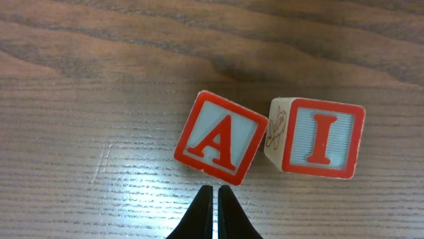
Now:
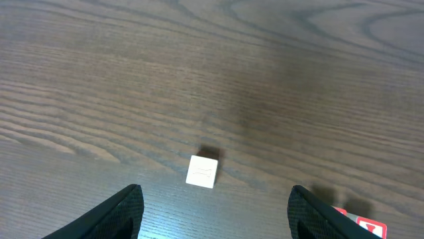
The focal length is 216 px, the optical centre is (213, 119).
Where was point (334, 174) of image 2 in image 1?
[257, 16]
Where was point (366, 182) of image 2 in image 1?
[329, 26]
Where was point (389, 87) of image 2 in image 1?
out of view
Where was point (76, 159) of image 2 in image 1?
out of view
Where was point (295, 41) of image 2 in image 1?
out of view
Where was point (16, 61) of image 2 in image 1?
out of view
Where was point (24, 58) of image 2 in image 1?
out of view
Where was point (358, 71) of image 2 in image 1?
out of view
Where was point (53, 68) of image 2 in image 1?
out of view
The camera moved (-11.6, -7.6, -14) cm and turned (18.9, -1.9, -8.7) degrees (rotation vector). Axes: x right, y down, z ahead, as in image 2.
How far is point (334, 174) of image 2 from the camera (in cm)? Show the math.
In image 1: (257, 16)
Lens distortion: small
With the camera's turn undone = (257, 16) rotated by (-18.9, 1.9, 8.7) degrees = (269, 101)
Parallax in y = 101 - 174 = -73 px
Pixels from centre = 101 - 119 = -18 px
Depth = (focal length × move down - pixels from centre × move ahead) / parallax = (216 × (-7.6) - (-18) × (-14)) / (-73) = (-1641.6 - 252) / (-73) = -1893.6 / (-73) = 25.9 cm
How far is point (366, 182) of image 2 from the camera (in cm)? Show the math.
In image 1: (329, 26)
Lens distortion: small
With the camera's turn undone = (329, 26) rotated by (-18.9, 1.9, 8.7) degrees = (337, 119)
Parallax in y = 119 - 182 = -63 px
Pixels from centre = 119 - 119 = 0 px
Depth = (focal length × move down - pixels from centre × move ahead) / parallax = (216 × (-7.6) - 0 × (-14)) / (-63) = (-1641.6 - 0) / (-63) = -1641.6 / (-63) = 26.1 cm
